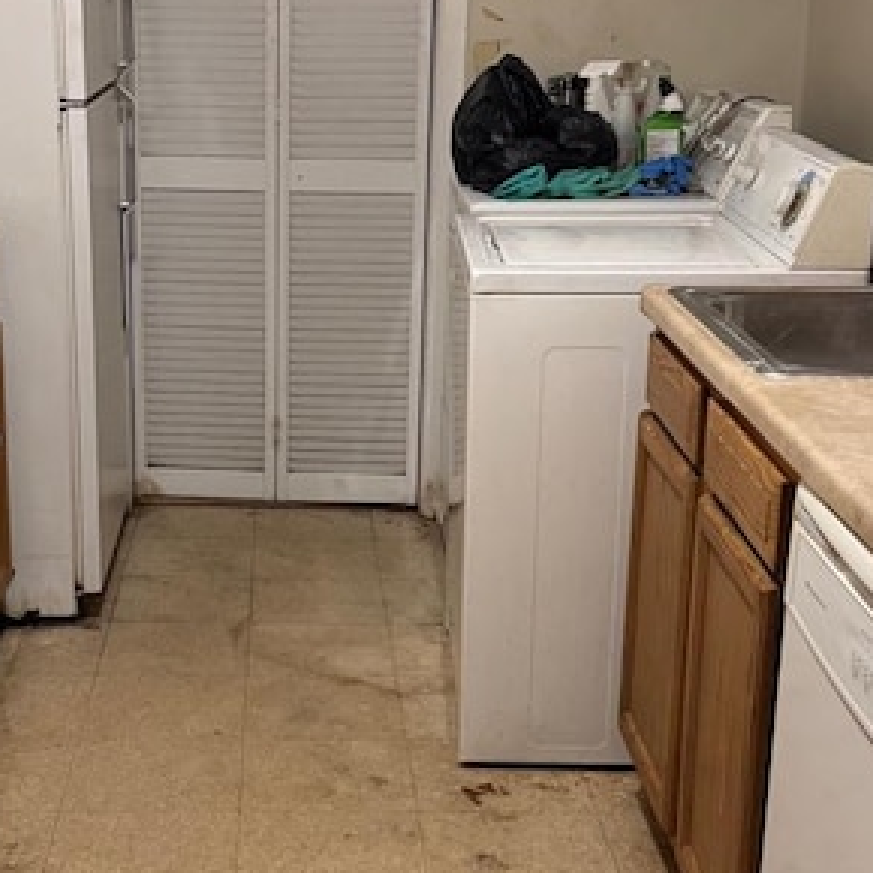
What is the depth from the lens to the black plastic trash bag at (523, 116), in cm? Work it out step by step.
Edge pixels: (450, 139), (615, 139)
Physical span parallel to the image plane ≈ 35.6 cm
Apparent span = 615 − 450 = 165 px
Focal length ≈ 1790 px
Distance = focal length × physical span ÷ apparent span = 1790 × 35.6 ÷ 165 = 386.2 cm
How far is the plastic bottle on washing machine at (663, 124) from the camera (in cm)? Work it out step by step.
Edge pixels: (667, 75), (662, 160)
Physical span parallel to the image plane ≈ 18.5 cm
Apparent span = √((667 − 662)² + (160 − 75)²) = 85 px
Distance = focal length × physical span ÷ apparent span = 1790 × 18.5 ÷ 85 = 389.6 cm
